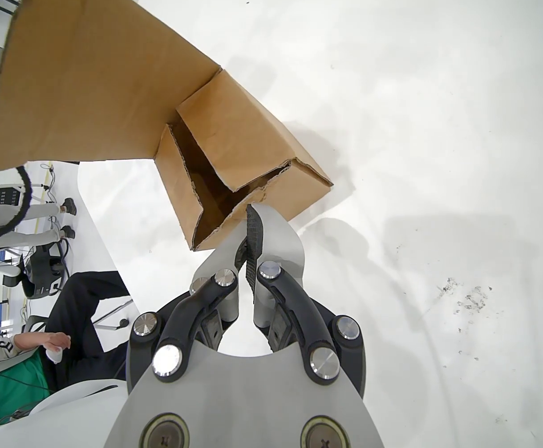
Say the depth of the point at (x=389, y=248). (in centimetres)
around 14.8 cm
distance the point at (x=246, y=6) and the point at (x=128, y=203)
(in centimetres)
around 30.4 cm
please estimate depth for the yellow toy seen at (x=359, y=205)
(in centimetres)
The camera can't see the yellow toy from here.
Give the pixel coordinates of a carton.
(x=231, y=133)
